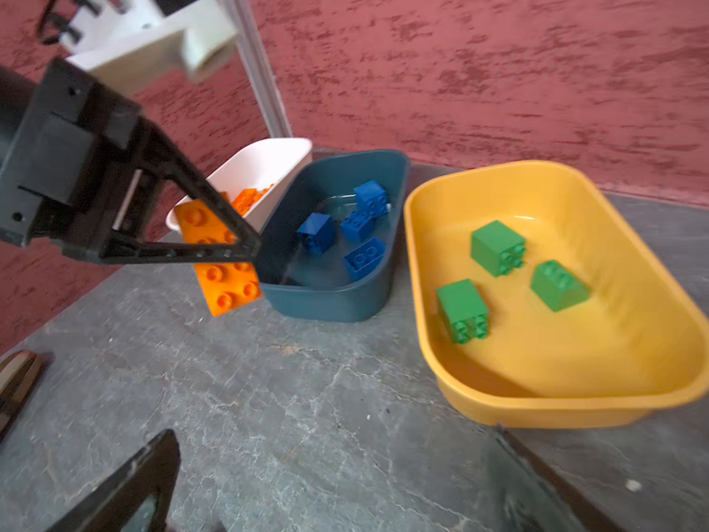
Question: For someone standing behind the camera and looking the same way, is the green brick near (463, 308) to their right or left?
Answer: right

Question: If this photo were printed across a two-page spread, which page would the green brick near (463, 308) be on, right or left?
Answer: right

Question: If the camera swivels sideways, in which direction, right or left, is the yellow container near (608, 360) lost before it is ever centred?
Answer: left

